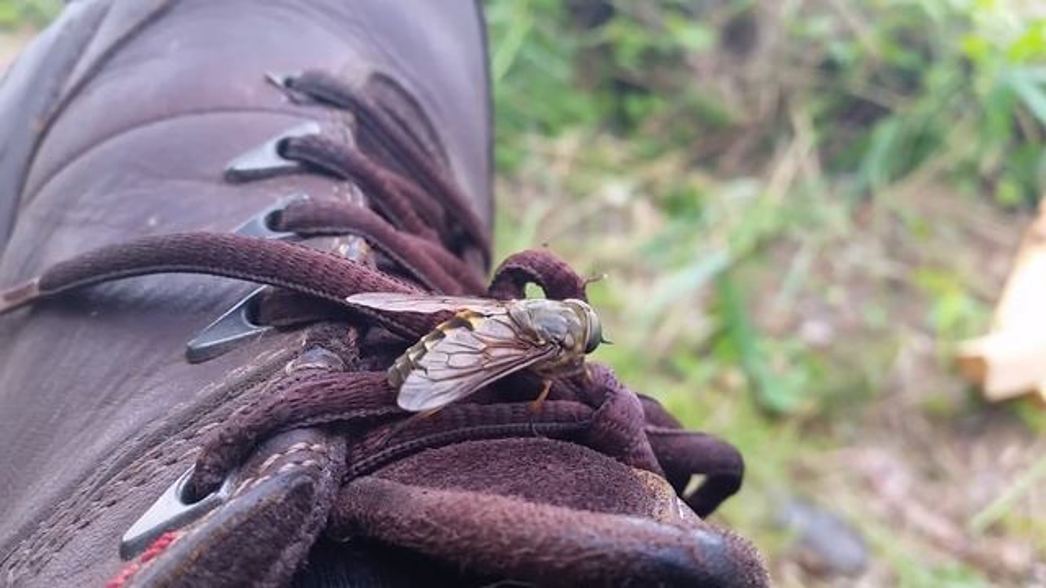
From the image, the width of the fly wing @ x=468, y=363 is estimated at 0.7 cm.
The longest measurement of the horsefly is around 2.4 cm.
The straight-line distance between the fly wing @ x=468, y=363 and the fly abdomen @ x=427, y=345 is 0.5 cm.
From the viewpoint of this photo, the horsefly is 19.7 cm away.
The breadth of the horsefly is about 0.9 cm.
